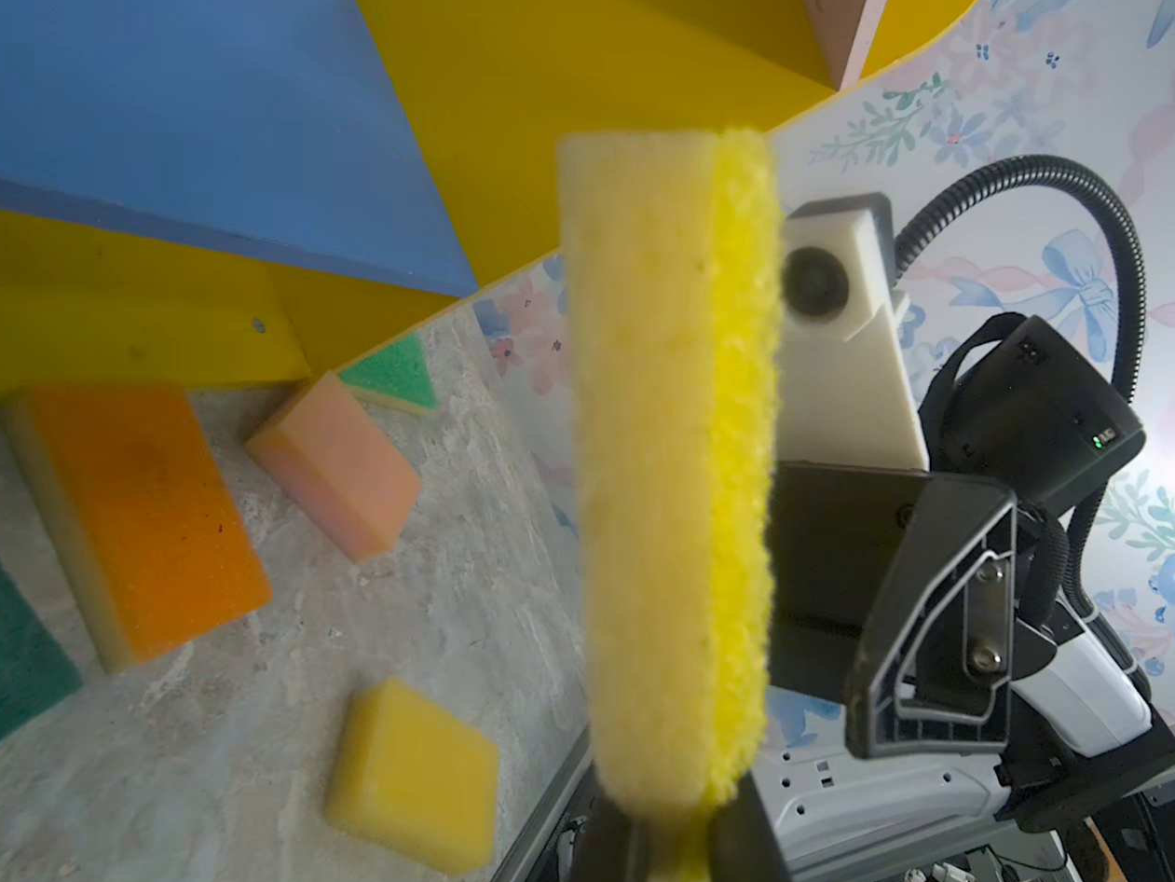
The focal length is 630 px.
Could you estimate how far the yellow sponge at (414, 783) is from the camera? approx. 35.1 cm
The orange sponge at (109, 446), length end to end? approx. 11.5 cm
